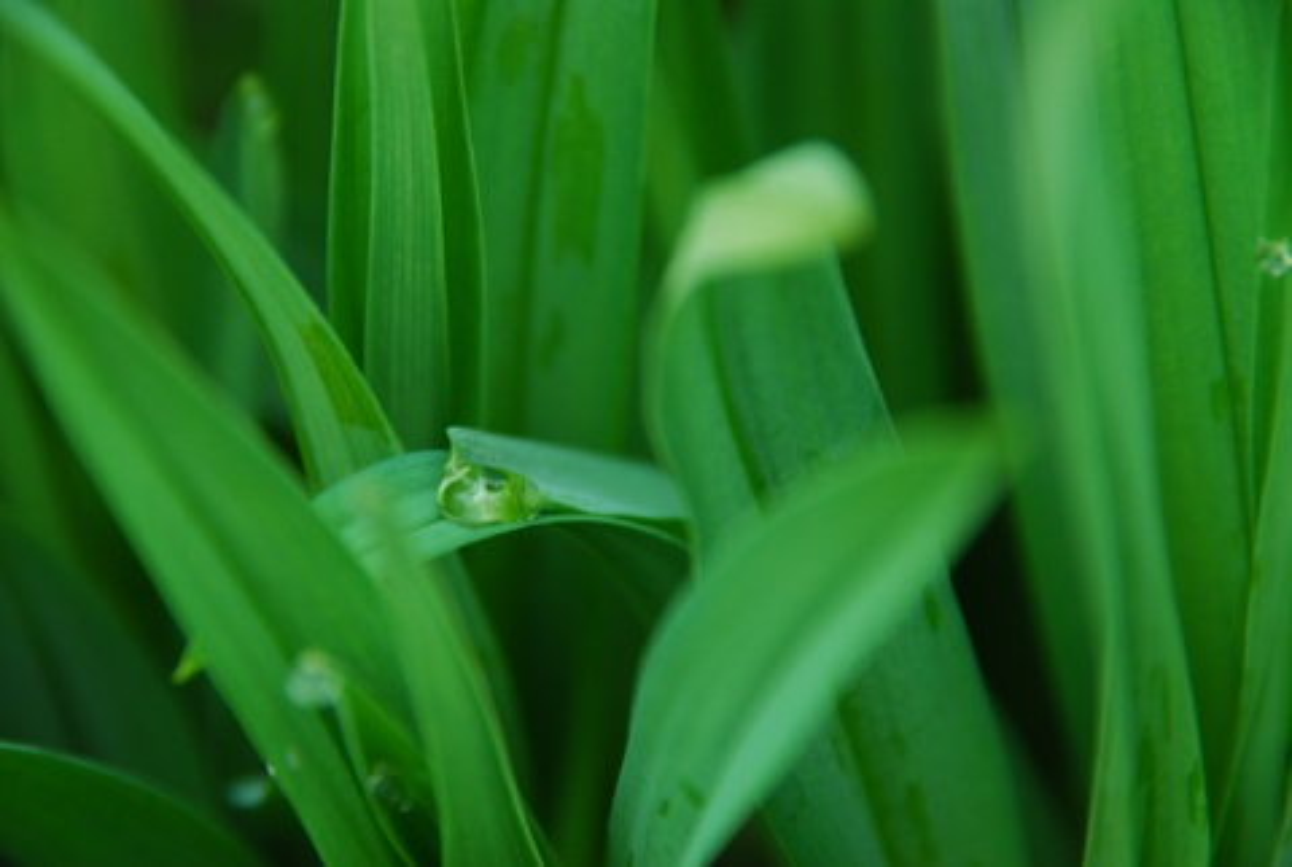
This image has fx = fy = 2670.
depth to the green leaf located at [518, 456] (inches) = 7
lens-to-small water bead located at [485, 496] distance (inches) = 7
